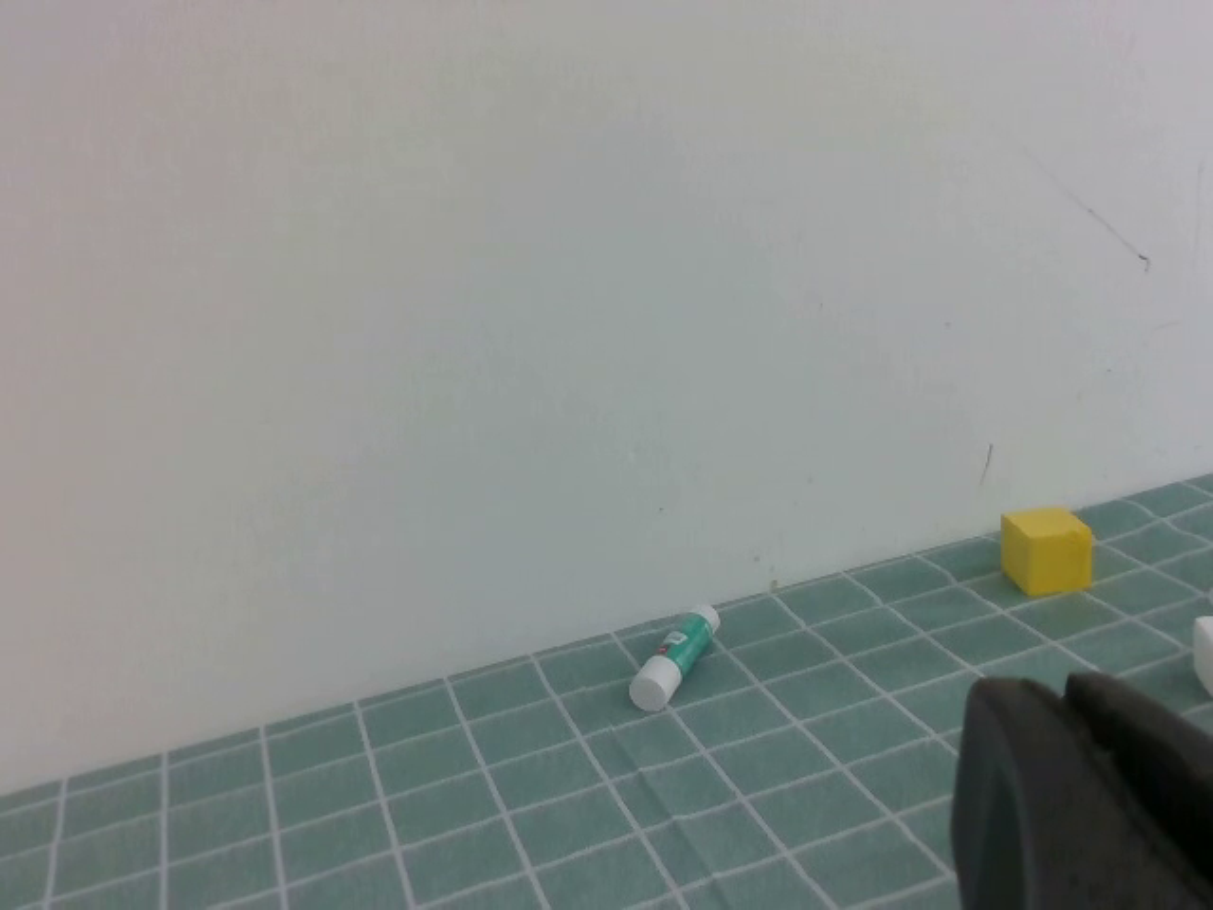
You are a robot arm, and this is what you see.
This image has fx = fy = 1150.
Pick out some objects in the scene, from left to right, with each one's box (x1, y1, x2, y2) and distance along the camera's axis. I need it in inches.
1. green and white tube: [629, 607, 720, 711]; 22.9 in
2. yellow cube: [1001, 508, 1094, 595]; 25.2 in

